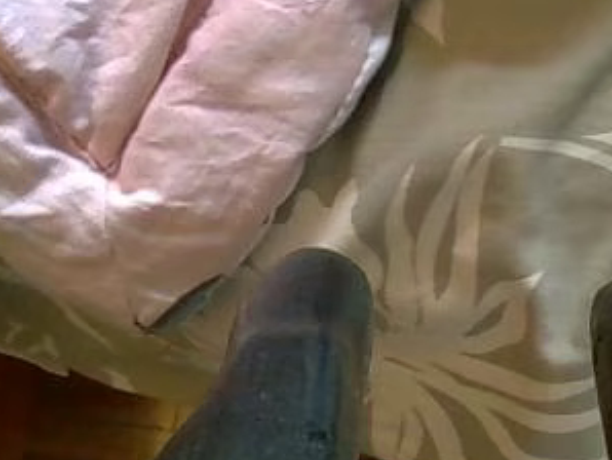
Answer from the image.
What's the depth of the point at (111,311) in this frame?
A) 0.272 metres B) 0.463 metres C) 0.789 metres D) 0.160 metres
A) 0.272 metres
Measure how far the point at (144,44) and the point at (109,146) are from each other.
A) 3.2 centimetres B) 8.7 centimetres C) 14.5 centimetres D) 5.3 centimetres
A) 3.2 centimetres
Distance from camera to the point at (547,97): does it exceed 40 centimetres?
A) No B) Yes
A) No
